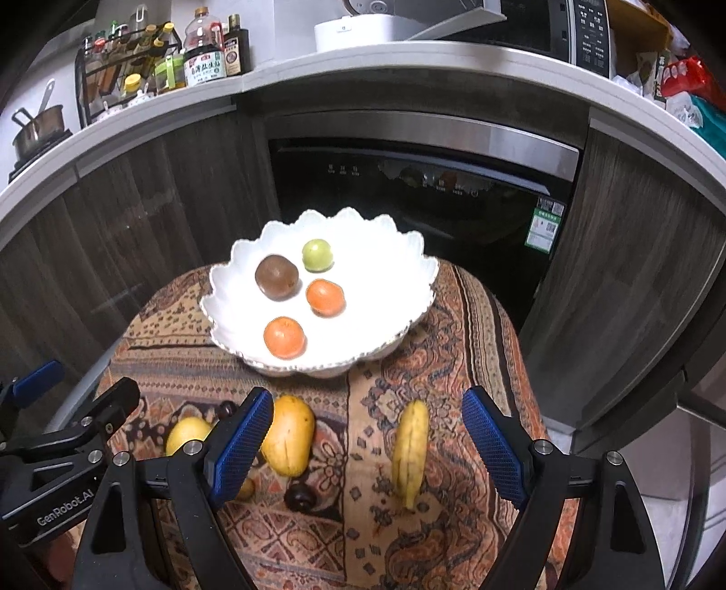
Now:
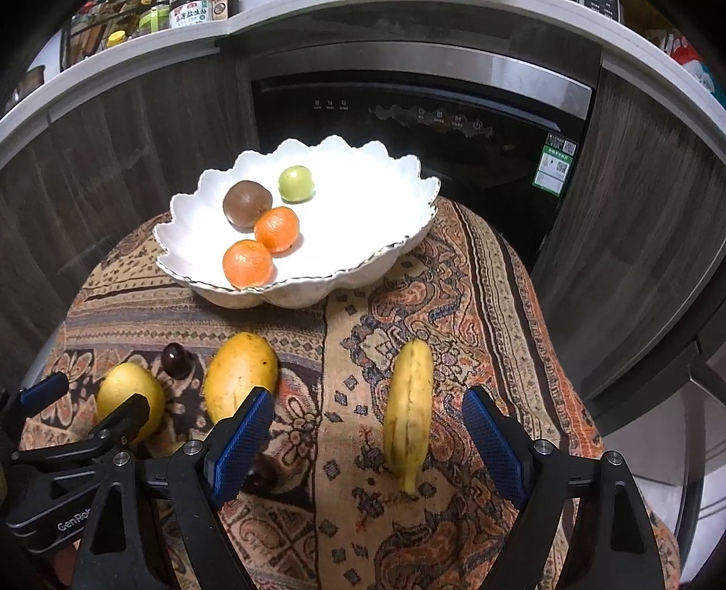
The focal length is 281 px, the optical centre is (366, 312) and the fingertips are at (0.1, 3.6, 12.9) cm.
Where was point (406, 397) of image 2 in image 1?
[408, 443]
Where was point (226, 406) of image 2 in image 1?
[279, 451]
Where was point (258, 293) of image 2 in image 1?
[299, 370]
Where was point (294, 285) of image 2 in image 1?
[328, 369]
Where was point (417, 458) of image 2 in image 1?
[415, 485]
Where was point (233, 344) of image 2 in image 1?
[281, 406]
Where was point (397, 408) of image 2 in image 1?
[401, 451]
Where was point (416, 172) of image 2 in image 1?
[420, 250]
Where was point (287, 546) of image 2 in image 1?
[322, 548]
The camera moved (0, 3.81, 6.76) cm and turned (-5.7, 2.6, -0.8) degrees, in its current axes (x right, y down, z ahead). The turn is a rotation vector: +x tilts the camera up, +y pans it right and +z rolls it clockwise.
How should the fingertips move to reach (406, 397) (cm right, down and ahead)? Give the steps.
Match in image 1: (408, 443)
Lens distortion: too large to triangulate
Estimated depth ~ 15.6 cm
Right of the camera ~ 2.3 cm
Down from the camera ~ 4.9 cm
Offset = (right, down, depth) - fingertips = (2.3, 4.9, 15.6) - (0.1, 3.6, 12.9) = (2.2, 1.3, 2.7) cm
If I closed now, would that point be between the fingertips? no
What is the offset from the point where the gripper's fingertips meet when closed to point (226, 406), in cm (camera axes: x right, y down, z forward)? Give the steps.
Match in image 1: (279, 451)
Lens distortion: too large to triangulate
Estimated depth ~ 15.0 cm
Right of the camera ~ -8.5 cm
Down from the camera ~ 5.7 cm
Offset = (right, down, depth) - fingertips = (-8.5, 5.7, 15.0) - (0.1, 3.6, 12.9) = (-8.6, 2.1, 2.1) cm
If I closed now, would that point be between the fingertips? no
